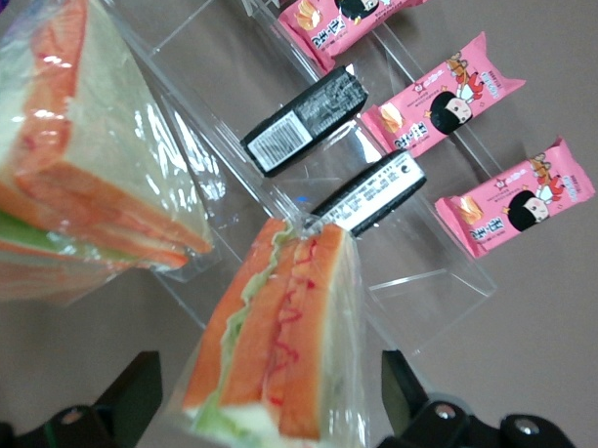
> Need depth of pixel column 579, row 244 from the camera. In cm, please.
35.9
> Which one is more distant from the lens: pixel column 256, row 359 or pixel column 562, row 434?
pixel column 256, row 359
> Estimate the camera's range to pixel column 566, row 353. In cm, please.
36.7
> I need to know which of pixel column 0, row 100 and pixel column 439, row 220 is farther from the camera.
pixel column 439, row 220
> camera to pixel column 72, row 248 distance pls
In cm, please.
13.5
